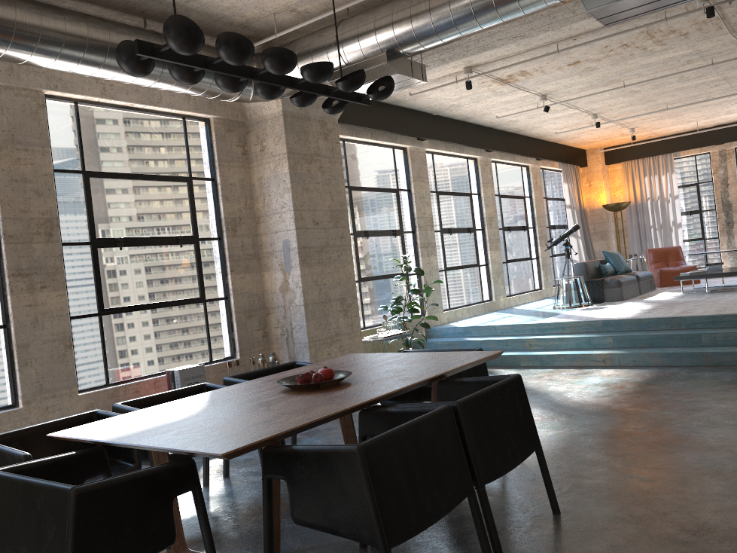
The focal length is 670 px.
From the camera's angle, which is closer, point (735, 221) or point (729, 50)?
point (729, 50)

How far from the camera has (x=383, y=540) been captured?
2.43 meters

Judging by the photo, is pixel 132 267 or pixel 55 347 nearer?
pixel 55 347

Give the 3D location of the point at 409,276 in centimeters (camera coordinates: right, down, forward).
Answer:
(61, -1, 979)

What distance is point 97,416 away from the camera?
3.94 meters

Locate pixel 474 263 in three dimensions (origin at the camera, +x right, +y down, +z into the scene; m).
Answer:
(1.81, -0.23, 11.41)

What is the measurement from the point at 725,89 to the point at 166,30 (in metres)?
10.4

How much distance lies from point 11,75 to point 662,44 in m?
6.90

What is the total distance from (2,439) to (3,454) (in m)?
0.31

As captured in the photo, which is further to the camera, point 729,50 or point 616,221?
point 616,221

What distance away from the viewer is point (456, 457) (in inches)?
115

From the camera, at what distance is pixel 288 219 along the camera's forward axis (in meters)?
7.04

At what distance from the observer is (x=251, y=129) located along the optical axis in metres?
7.27

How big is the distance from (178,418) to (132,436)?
331 millimetres

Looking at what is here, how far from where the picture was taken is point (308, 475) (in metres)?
2.62

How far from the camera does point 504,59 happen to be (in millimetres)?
7793

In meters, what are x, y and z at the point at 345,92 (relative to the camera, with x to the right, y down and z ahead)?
(-0.14, -1.13, 4.09)

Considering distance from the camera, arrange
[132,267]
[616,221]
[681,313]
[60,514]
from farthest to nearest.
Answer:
[616,221] > [681,313] > [132,267] > [60,514]

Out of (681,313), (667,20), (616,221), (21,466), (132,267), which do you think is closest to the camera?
(21,466)

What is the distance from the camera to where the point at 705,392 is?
19.1ft

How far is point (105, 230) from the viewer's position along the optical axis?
19.6 feet

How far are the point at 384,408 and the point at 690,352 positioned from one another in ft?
16.6

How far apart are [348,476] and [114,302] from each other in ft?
13.6
